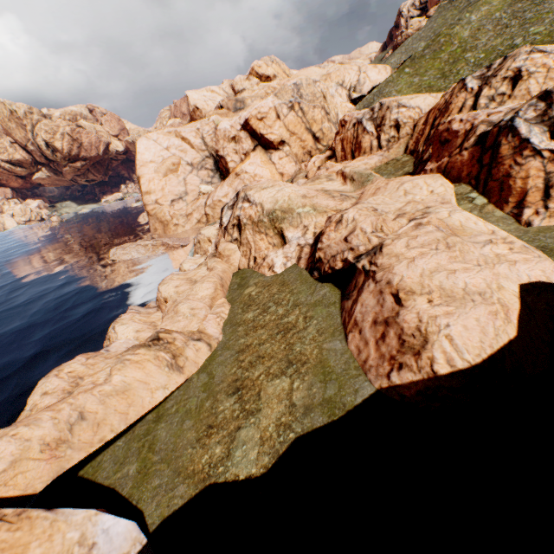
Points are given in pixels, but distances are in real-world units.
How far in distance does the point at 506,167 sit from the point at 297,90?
5327cm

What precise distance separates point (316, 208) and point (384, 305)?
1470cm

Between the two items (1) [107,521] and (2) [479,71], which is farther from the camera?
(2) [479,71]

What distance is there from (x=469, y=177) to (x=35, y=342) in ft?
133

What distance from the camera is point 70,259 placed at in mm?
53969

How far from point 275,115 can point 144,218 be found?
4417cm

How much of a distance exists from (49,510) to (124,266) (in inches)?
1550

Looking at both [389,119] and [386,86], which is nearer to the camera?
[389,119]

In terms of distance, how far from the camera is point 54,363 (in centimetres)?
2366

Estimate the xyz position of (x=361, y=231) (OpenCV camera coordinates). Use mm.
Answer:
(4932, -2656, 16188)

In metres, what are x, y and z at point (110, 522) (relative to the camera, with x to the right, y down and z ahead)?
(-5.75, 8.47, 9.56)

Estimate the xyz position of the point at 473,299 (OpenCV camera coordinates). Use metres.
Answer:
(7.65, 0.86, 10.80)

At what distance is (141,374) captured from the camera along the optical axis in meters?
14.8

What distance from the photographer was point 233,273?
28.2m

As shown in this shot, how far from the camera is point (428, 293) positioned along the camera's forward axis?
37.0 feet

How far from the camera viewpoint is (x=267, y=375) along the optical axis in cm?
1428

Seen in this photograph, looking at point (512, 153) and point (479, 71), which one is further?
point (479, 71)

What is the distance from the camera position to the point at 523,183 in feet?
52.5

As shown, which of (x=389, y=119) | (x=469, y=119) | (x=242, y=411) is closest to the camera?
(x=242, y=411)

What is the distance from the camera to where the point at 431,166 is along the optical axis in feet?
78.5

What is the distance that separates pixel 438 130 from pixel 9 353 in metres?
44.8

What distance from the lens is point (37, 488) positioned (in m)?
10.8

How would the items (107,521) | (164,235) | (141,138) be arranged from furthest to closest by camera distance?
(141,138) → (164,235) → (107,521)
